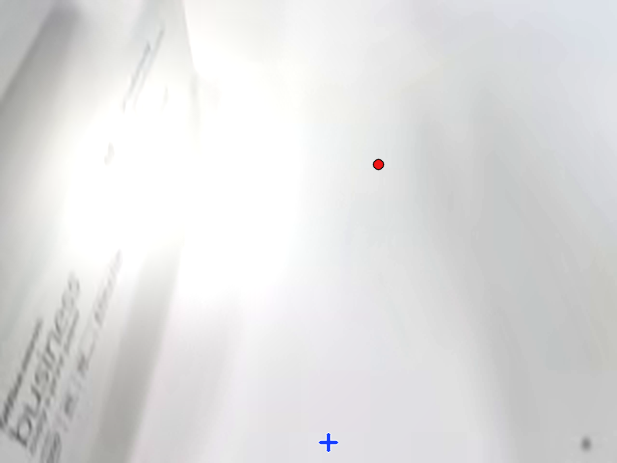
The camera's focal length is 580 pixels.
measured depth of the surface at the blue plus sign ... 0.171 metres.
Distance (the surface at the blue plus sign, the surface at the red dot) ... 0.112 metres.
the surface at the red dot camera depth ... 0.236 metres.
